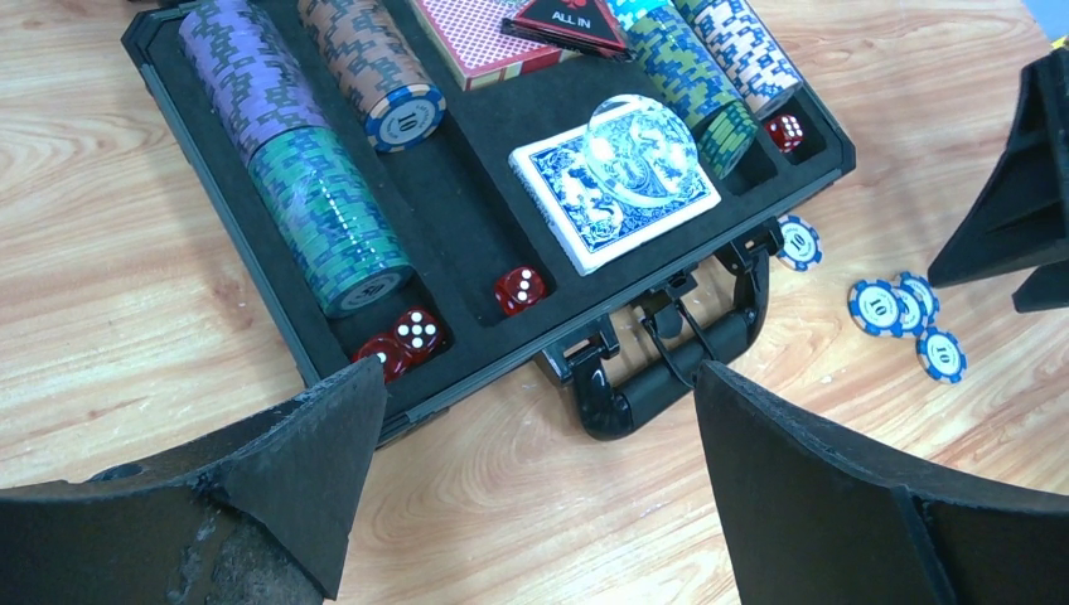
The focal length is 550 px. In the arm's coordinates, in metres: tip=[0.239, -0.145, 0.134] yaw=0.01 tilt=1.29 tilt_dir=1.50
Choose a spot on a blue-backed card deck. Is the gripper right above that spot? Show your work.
Blue-backed card deck: at (599, 226)
Spot straight below the gripper: (472, 438)
Gap right in the image ~ 0.044 m
Gap up in the image ~ 0.089 m
Image right, in the arm's axes = (cos(yaw), sin(yaw)) = (cos(0.01), sin(0.01)) = (1.000, 0.010)
Image up, in the arm's axes = (-sin(yaw), cos(yaw)) = (-0.010, 1.000)
Move = gap right * image right + gap up * image up = 0.044 * (1.000, 0.010) + 0.089 * (-0.010, 1.000) = (0.043, 0.089) m
New position = tip + move = (0.239, -0.145) + (0.043, 0.089) = (0.282, -0.056) m
Length of the move = sqrt(0.043**2 + 0.089**2) = 0.099 m
Lined up (within 0.02 m)? 0.099 >= 0.02, so no
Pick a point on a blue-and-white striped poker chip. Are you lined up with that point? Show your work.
Blue-and-white striped poker chip: at (799, 255)
Spot straight below the gripper: (472, 438)
Gap right in the image ~ 0.207 m
Gap up in the image ~ 0.127 m
Image right, in the arm's axes = (cos(yaw), sin(yaw)) = (cos(0.01), sin(0.01)) = (1.000, 0.010)
Image up, in the arm's axes = (-sin(yaw), cos(yaw)) = (-0.010, 1.000)
Move = gap right * image right + gap up * image up = 0.207 * (1.000, 0.010) + 0.127 * (-0.010, 1.000) = (0.206, 0.129) m
New position = tip + move = (0.239, -0.145) + (0.206, 0.129) = (0.445, -0.016) m
Length of the move = sqrt(0.206**2 + 0.129**2) = 0.243 m
Lined up (within 0.02 m)? 0.243 >= 0.02, so no
